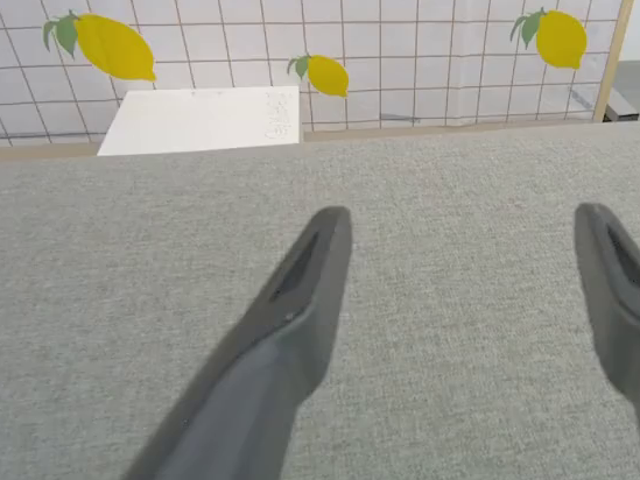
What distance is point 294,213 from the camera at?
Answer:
26.2 cm.
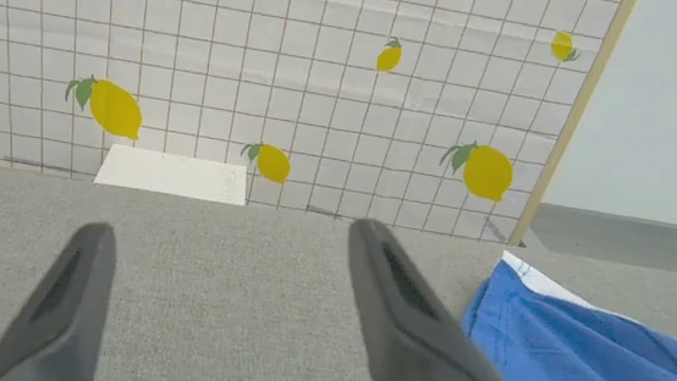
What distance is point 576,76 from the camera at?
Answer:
95.5 cm.
